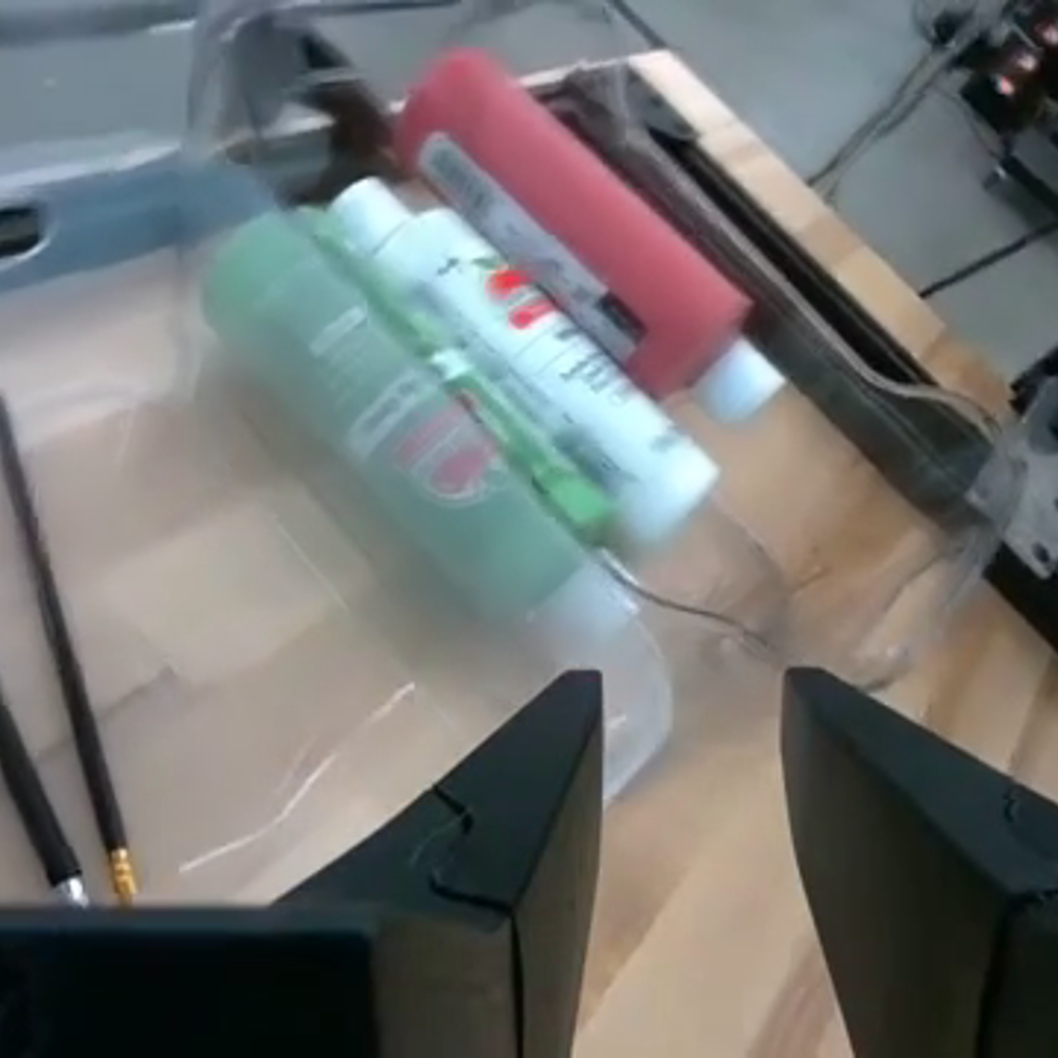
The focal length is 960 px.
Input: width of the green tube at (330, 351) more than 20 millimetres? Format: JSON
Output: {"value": true}
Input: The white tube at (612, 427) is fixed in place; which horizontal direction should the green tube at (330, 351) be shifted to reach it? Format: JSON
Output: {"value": "right"}
